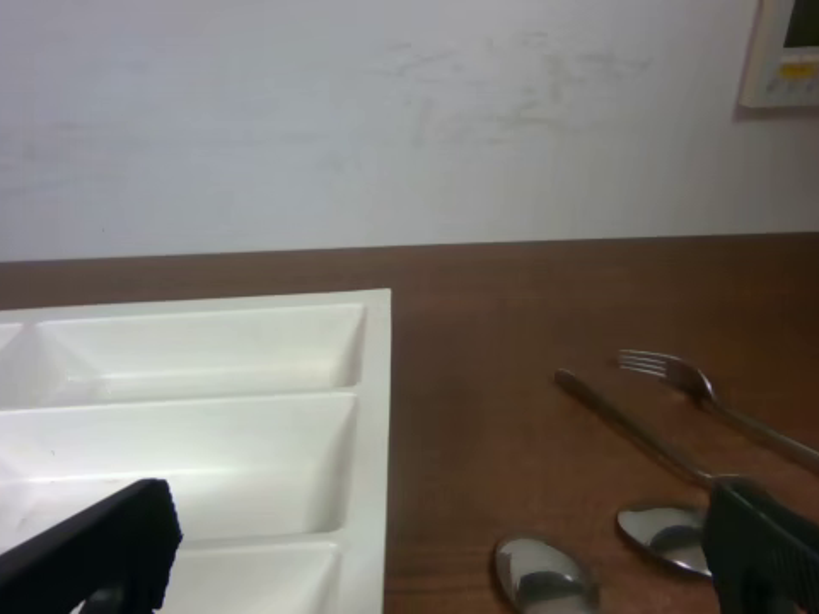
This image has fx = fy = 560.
Operator: Someone sharing the camera's viewpoint is told to glance toward the slim silver metal fork @ x=661, y=365. With 12 o'clock straight ahead, should they glance nearer 3 o'clock or 9 o'clock?
Robot: 3 o'clock.
Operator: If you crop this photo a little at a time from the top edge, which of the spoon @ x=550, y=587 or the slim silver metal fork @ x=661, y=365 gets cut off first?
Robot: The slim silver metal fork.
Operator: To put the spoon @ x=550, y=587 dead centre, is aiming the camera a bit more to the right the correct fix?
Robot: Yes.
Operator: In a Cartesian frame with y pointing up over the image, would subtracting the y of the spoon @ x=550, y=587 from the y of the slim silver metal fork @ x=661, y=365 give a positive or negative number?
Robot: Positive.
Operator: Would the slim silver metal fork @ x=661, y=365 need a longer hook than the spoon @ x=550, y=587 to pull it in to the camera?
Robot: Yes.
Operator: If the camera's near clipping plane were pushed steadily outward, which of the slim silver metal fork @ x=661, y=365 or the spoon @ x=550, y=587 would get clipped first?
Robot: The spoon.
